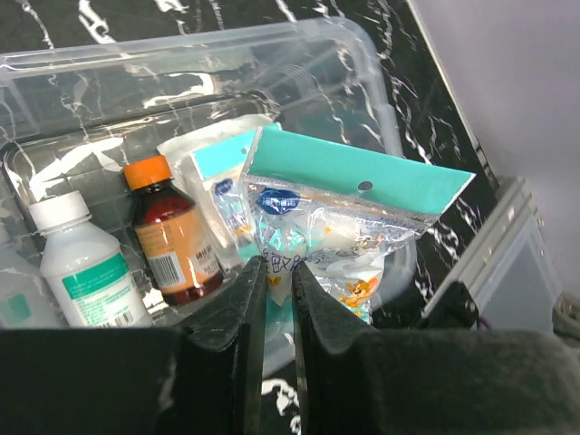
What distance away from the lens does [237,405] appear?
63 mm

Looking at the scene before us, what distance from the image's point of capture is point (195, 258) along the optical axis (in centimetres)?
23.6

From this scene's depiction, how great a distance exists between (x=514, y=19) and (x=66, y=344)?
48.3 cm

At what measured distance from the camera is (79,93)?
233 mm

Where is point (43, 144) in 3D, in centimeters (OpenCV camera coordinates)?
(-15.5, -4.9, 22.8)

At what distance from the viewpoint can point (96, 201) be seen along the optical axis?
245 mm

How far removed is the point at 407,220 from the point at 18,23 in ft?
0.84

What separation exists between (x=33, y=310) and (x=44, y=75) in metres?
0.17

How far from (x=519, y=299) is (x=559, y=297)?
4.89 inches

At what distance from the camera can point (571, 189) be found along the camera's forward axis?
46.1 cm

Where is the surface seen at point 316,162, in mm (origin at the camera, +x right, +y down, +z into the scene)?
(11, -18, 113)

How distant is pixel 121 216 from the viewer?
0.832 feet

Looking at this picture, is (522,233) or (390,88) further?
(522,233)

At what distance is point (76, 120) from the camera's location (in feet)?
0.78

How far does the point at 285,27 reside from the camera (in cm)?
17.6

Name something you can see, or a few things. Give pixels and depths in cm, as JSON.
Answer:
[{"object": "green label", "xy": [97, 276], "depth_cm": 20.7}, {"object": "orange cap", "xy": [148, 172], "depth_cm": 22.7}]

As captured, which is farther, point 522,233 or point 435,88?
point 522,233

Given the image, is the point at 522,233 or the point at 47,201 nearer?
the point at 47,201
